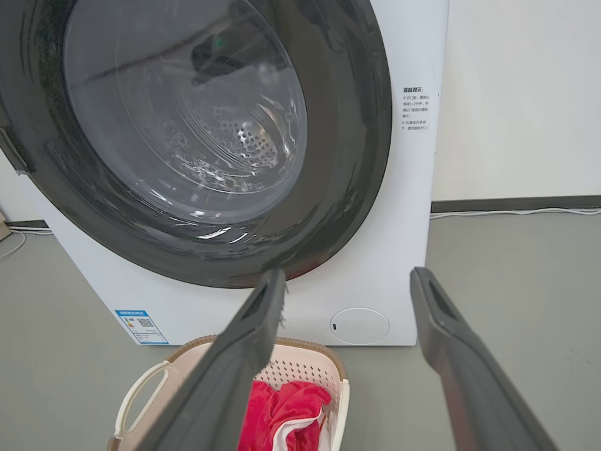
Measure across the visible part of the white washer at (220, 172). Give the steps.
Real size ≈ 58.7 cm
Endpoints: (19, 172), (432, 172)
Size in pixels = 432 - 19 = 413 px
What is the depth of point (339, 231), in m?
0.448
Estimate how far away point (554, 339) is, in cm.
67.4
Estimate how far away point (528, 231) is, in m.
1.012
